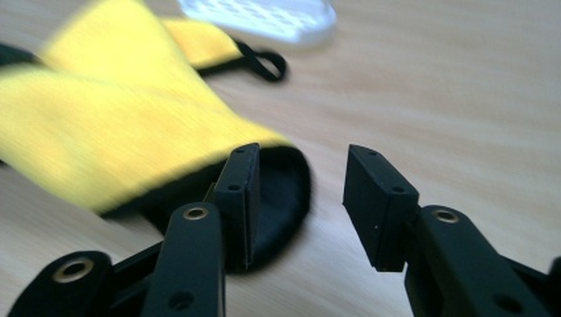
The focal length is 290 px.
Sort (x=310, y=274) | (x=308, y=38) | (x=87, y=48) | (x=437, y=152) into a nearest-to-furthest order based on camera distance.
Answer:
(x=310, y=274), (x=437, y=152), (x=87, y=48), (x=308, y=38)

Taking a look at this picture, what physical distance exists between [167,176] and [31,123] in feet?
0.266

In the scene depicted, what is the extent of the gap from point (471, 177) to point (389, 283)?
9.2 cm

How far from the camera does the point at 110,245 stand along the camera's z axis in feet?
0.505

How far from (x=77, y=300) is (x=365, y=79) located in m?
0.240

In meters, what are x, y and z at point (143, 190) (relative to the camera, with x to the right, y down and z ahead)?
(-0.070, 0.017, 0.146)

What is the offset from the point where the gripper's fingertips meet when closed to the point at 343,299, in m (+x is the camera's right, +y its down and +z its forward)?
(0.021, 0.061, 0.024)

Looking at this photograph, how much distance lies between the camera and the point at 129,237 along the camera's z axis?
6.16 inches

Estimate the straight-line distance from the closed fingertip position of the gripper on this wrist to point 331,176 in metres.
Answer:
0.073

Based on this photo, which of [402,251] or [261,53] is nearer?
[402,251]

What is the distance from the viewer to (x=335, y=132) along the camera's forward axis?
205 mm

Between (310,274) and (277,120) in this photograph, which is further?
(277,120)

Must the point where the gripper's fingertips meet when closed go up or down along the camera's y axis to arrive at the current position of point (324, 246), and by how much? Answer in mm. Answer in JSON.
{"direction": "down", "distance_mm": 40}

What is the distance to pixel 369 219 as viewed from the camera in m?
0.082

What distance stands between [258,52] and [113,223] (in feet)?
0.580

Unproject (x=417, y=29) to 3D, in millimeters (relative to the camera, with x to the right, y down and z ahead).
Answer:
(142, -133, 296)

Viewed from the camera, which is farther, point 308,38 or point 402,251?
point 308,38

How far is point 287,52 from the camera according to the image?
0.267m

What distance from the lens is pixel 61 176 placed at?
0.151 meters

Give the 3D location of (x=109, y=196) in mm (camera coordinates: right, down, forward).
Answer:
(-88, 19, 147)

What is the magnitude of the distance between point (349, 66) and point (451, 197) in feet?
0.462

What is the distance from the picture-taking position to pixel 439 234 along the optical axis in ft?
0.202

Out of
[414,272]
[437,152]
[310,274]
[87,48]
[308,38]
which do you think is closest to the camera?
[414,272]

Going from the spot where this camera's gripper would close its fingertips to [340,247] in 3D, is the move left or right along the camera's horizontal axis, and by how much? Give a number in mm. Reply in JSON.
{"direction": "right", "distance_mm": 23}

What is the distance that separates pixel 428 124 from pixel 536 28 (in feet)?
0.688

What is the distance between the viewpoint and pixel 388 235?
7.5 cm

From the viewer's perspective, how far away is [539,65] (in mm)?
255
